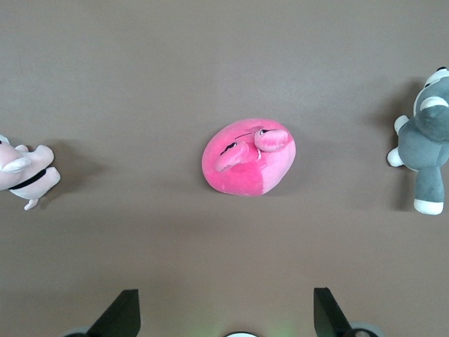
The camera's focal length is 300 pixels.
1. up or down, gripper frame, gripper line to the pink toy seen at x=250, y=155, how far
7.0 centimeters up
2. Tell me the distance from the camera to the pink toy seen at x=250, y=155.
51.0 centimeters
3. Is the gripper more to the left than the pink toy seen at x=250, y=155 is? (yes/no)
Yes
